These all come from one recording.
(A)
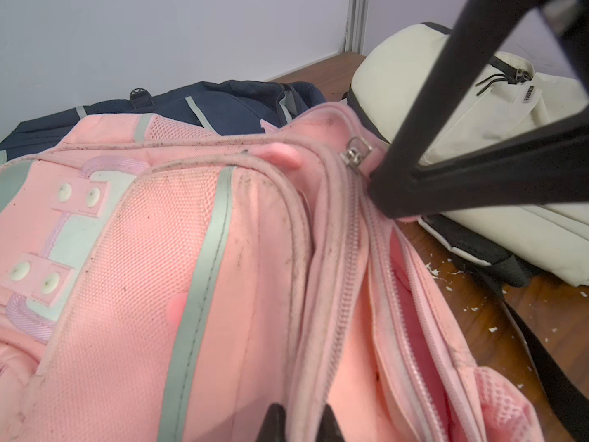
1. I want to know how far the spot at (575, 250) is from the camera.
23.4 cm
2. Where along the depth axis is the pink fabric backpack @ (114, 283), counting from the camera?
13.4 cm
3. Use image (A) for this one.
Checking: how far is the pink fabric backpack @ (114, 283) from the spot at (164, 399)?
5.8 cm
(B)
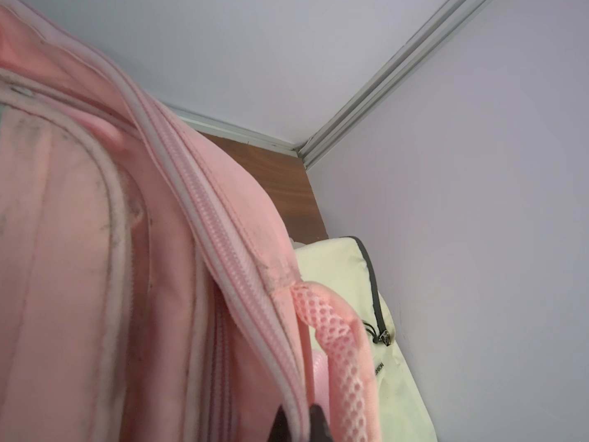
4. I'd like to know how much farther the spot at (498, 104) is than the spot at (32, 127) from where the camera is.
26.6 cm
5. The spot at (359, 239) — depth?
53.2 cm
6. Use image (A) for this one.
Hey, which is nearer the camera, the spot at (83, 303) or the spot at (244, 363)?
The spot at (244, 363)
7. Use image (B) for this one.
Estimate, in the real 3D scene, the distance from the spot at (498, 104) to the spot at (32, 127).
48.3 cm
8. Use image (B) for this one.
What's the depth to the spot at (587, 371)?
32.1 cm
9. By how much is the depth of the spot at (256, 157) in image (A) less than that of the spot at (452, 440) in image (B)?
28.3 cm
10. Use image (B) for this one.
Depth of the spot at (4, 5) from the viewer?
13.5 cm
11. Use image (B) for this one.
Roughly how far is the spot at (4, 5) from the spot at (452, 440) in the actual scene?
64.0 cm
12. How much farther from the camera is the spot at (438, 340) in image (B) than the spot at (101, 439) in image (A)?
32.7 cm
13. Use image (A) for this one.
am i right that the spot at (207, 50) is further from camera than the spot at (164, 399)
Yep
